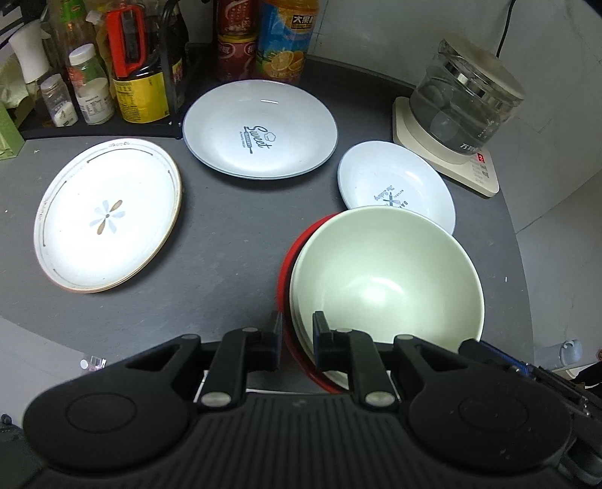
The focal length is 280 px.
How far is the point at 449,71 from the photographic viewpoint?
0.923ft

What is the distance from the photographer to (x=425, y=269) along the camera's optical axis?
210mm

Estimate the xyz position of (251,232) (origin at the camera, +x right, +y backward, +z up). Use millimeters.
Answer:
(-53, -305, 20)

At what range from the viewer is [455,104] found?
305mm

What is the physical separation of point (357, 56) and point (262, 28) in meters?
0.188

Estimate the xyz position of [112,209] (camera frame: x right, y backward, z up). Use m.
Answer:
(-0.223, -0.274, 0.049)

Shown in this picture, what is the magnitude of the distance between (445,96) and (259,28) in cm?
28.1

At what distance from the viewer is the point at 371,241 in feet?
0.701

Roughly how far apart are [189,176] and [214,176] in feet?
0.106

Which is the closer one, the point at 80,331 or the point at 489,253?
the point at 80,331

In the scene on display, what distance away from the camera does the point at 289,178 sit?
13.48 inches

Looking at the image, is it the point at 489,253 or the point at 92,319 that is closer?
the point at 92,319

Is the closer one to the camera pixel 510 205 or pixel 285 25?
pixel 285 25

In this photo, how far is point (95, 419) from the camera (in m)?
0.041

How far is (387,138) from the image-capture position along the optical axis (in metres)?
0.412

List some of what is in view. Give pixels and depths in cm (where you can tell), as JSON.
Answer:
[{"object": "red bowl", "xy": [288, 260]}, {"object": "juice bottle", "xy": [285, 34], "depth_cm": 29.7}, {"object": "small white plate", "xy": [395, 184], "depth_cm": 36.5}, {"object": "pale green bowl", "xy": [387, 278], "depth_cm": 22.4}, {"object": "floral plate", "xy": [109, 214], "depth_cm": 27.1}]

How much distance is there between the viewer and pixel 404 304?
217 millimetres

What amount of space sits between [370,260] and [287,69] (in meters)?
0.321
